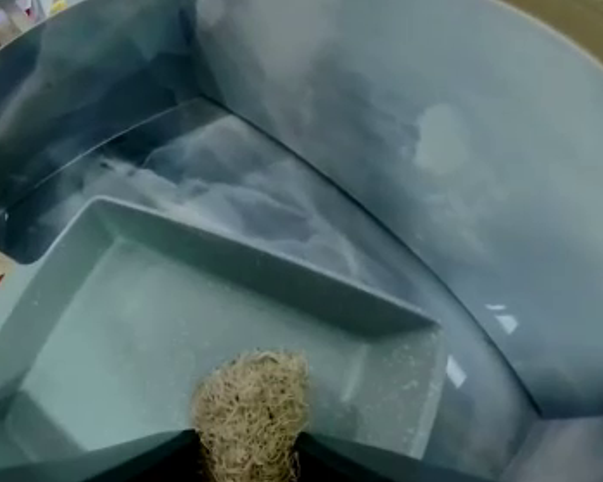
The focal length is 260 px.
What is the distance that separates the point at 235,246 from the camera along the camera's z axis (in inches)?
4.67

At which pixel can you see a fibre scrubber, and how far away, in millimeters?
(249, 420), 73 millimeters

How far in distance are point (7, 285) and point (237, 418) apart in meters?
0.14

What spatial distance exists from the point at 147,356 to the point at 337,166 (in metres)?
0.16

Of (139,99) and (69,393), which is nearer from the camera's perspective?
(69,393)

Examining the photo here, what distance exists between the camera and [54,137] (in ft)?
0.59

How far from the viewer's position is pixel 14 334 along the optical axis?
8.1 centimetres

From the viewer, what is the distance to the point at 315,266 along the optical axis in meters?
0.11

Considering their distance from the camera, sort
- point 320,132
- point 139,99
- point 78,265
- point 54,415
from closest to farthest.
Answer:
1. point 54,415
2. point 78,265
3. point 320,132
4. point 139,99

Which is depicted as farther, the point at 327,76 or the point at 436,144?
the point at 327,76

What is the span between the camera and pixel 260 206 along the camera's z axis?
18.1 centimetres

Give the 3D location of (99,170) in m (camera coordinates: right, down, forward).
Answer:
(-0.176, -0.074, 0.197)

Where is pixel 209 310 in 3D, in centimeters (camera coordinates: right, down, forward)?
(-4.8, 3.5, 12.8)

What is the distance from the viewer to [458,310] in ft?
0.48

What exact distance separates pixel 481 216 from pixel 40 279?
0.730 feet

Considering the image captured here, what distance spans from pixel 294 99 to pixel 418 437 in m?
0.19

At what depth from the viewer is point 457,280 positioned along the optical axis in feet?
0.47

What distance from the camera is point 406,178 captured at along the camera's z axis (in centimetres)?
14.1
